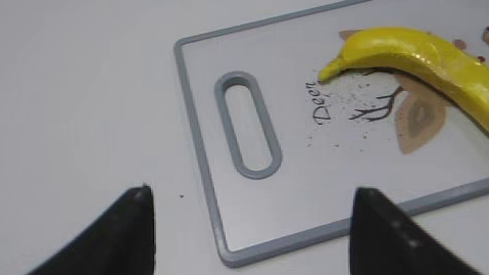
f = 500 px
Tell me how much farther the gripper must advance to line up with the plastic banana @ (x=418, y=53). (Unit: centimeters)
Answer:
28.6
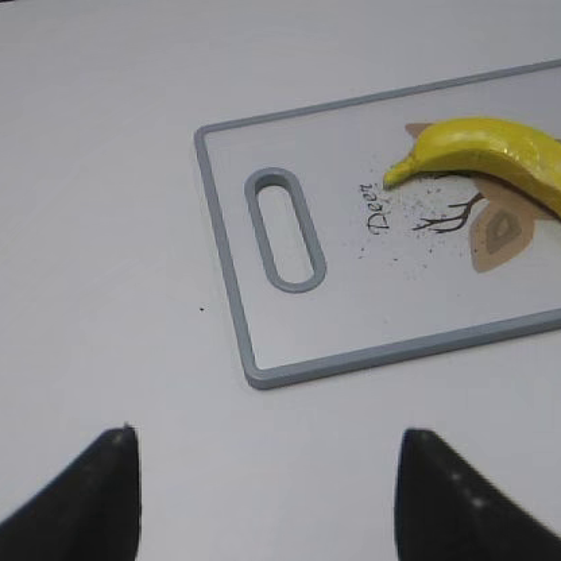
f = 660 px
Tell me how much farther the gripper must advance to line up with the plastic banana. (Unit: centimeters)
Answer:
32.5
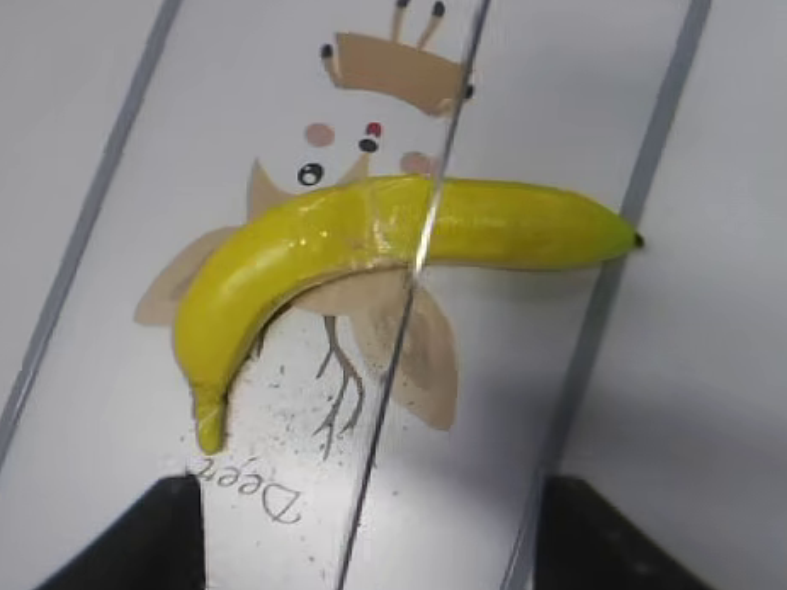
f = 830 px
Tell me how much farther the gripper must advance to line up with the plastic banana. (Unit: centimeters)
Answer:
19.0
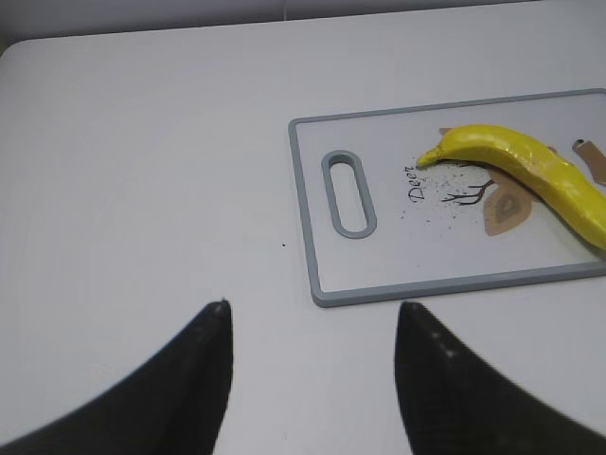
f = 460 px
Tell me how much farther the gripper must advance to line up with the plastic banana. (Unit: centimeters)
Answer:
30.5
